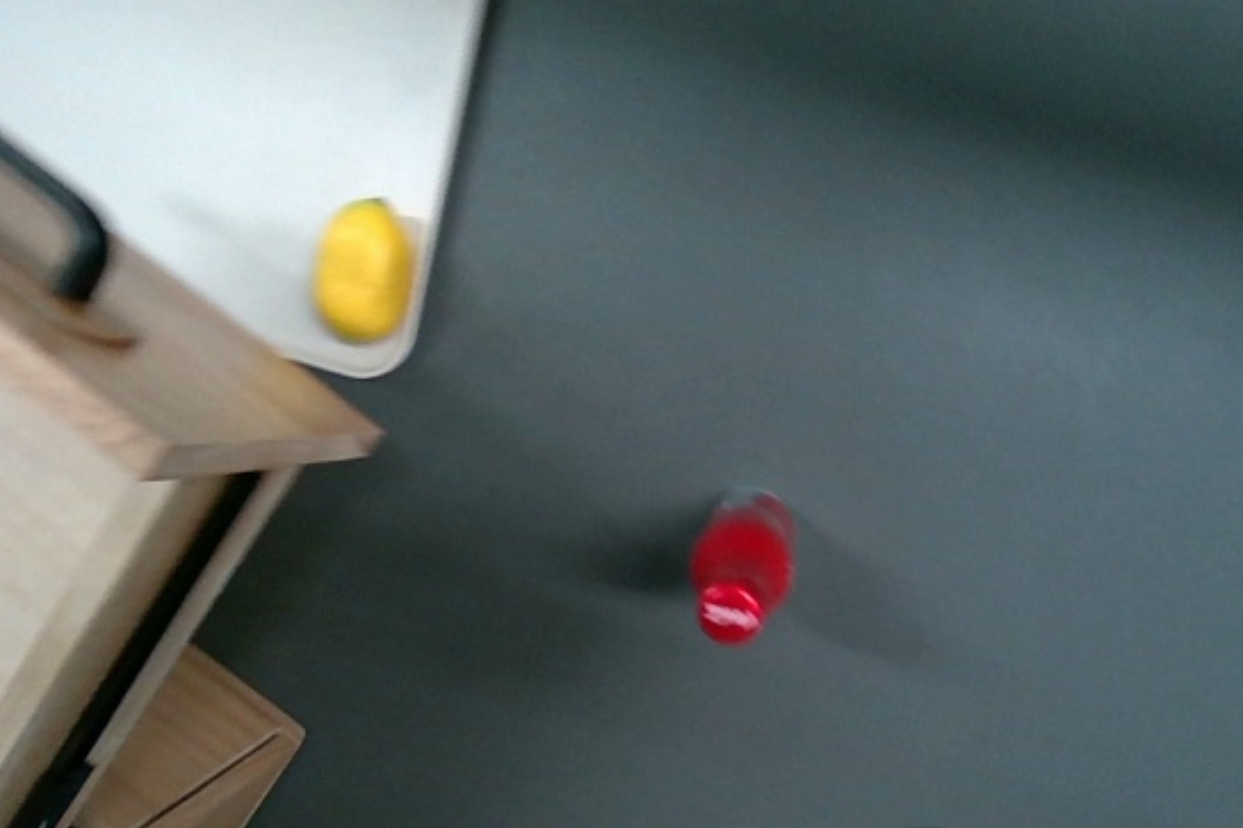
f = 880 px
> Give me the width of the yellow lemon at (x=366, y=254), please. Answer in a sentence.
The real width of the yellow lemon at (x=366, y=254) is roughly 5.3 cm.
